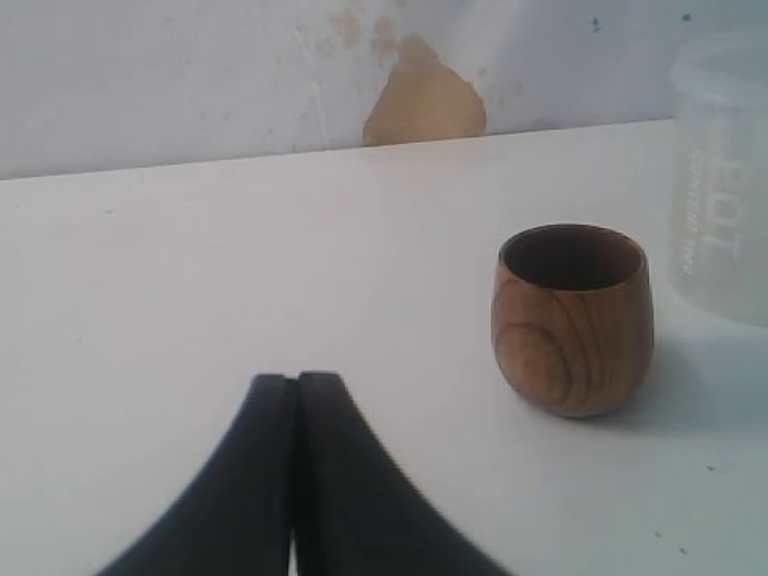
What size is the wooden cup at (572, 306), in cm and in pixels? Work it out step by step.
True size ≈ 9.5 cm
Edge pixels: (572, 225), (572, 418)
Size in the image = 418 - 225 = 193 px
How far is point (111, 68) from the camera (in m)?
0.696
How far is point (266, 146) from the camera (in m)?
0.730
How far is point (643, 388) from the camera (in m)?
0.396
